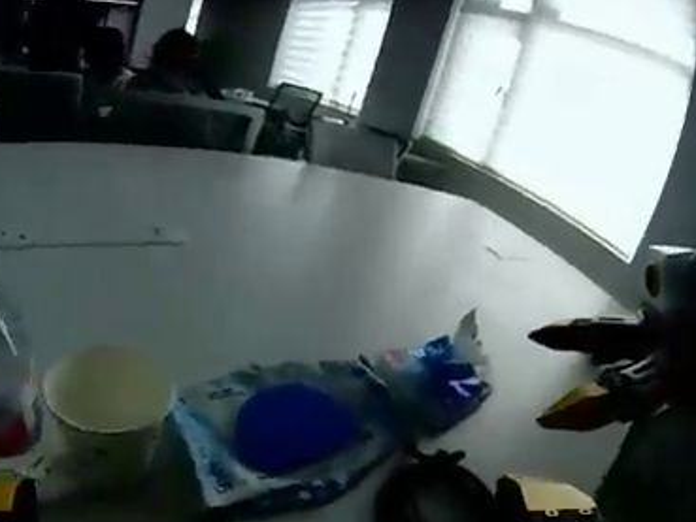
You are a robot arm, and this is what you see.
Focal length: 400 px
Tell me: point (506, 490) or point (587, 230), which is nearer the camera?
point (506, 490)
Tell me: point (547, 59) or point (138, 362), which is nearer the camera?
point (138, 362)
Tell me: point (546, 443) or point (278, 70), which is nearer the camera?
point (546, 443)
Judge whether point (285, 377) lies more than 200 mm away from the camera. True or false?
True.
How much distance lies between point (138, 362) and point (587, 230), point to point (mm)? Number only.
2365
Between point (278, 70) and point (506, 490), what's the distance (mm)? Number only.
4917
